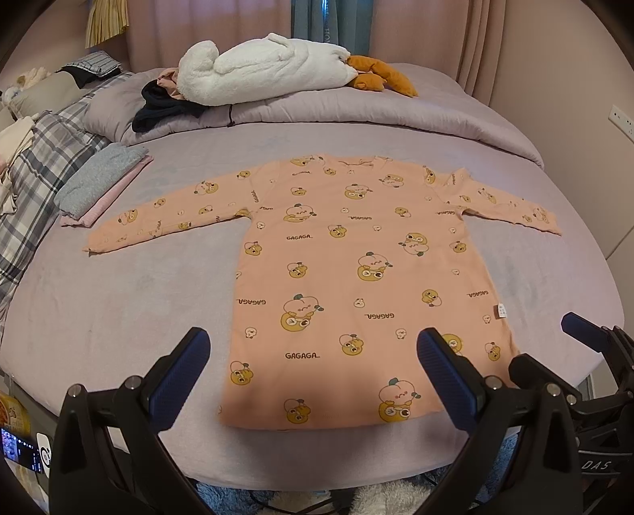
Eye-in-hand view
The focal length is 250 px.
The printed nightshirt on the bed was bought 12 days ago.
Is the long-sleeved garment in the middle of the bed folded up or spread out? Spread out flat
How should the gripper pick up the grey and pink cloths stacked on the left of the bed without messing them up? Support the stack from underneath and lift gently
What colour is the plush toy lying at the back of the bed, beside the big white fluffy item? The plush toy is orange.
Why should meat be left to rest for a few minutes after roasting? Resting helps the meat keep its juices when it is cut.
Find the distance between the lilac bed sheet at 115,310 and pixel 379,393. ~347 mm
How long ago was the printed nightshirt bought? 12 days ago
